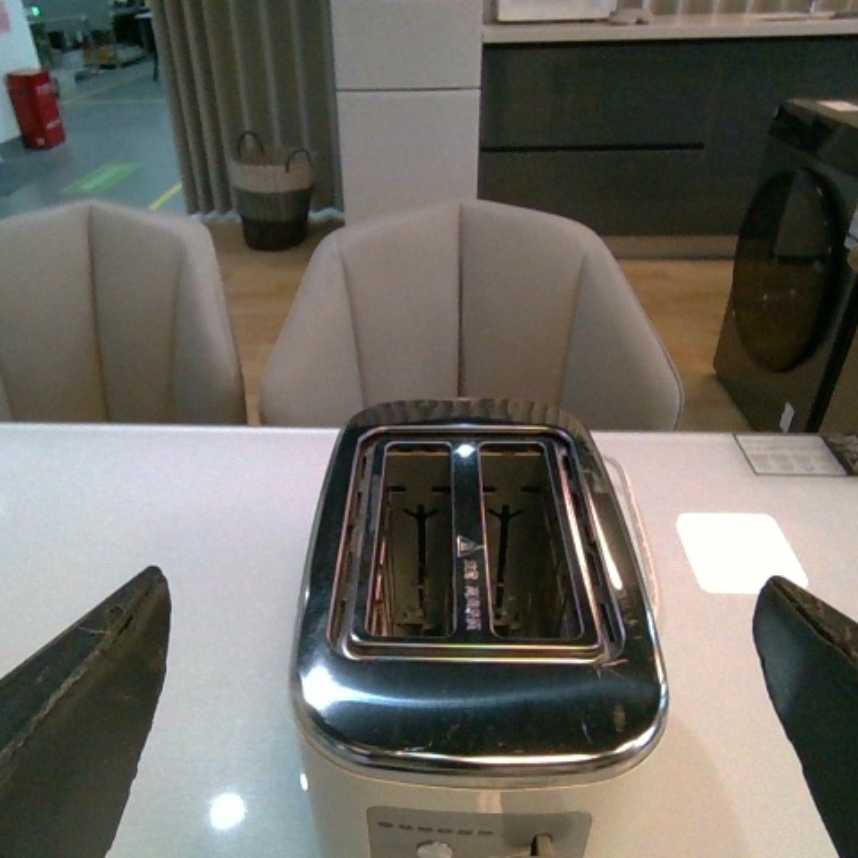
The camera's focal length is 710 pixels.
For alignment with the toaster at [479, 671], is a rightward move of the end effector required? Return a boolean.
true

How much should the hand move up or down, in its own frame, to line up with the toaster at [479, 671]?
down by 5.8in

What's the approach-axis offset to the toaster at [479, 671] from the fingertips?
4.7in

